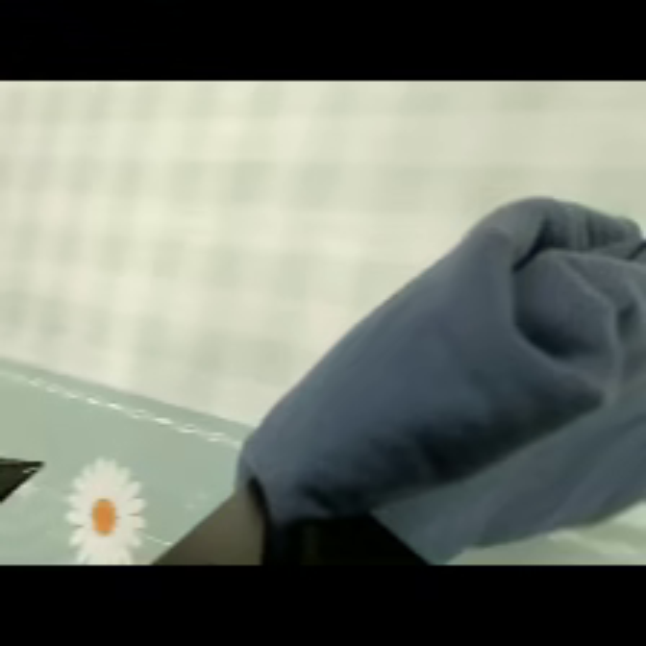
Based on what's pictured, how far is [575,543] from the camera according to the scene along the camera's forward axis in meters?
0.454

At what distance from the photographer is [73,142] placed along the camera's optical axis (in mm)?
773

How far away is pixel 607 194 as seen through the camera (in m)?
0.452

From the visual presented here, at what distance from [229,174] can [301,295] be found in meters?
0.150

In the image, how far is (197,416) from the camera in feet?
2.122

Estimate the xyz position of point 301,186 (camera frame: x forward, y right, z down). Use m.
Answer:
(0.592, 0.019, -0.155)

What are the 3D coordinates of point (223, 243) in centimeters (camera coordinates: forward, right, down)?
(64.1, -5.5, -11.2)

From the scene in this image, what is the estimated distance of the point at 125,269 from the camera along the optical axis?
712mm

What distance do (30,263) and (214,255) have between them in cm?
28.9

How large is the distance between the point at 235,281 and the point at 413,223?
184 mm

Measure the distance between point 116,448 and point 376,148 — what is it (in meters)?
0.403

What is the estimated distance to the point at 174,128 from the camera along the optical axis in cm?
68.2

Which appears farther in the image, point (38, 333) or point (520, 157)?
point (38, 333)

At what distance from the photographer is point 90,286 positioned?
0.742 metres

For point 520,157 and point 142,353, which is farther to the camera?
point 142,353

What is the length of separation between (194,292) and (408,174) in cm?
24.0

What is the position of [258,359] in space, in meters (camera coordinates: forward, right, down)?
(0.611, -0.021, 0.000)

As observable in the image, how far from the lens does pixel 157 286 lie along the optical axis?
0.686 meters

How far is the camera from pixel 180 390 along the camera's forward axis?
661mm

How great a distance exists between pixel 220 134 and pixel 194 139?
34mm
